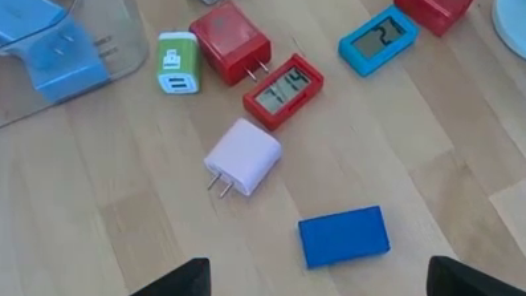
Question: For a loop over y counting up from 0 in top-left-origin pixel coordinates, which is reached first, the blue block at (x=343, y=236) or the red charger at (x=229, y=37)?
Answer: The red charger

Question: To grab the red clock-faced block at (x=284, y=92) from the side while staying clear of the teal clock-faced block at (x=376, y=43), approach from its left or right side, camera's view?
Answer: Left

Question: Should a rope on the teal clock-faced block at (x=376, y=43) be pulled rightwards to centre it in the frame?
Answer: No

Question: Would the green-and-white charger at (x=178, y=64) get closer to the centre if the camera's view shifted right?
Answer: No

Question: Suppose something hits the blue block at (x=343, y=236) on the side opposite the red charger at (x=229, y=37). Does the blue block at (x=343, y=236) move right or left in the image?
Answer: Left

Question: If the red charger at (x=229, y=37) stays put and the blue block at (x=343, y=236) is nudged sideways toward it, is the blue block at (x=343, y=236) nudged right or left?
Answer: Left

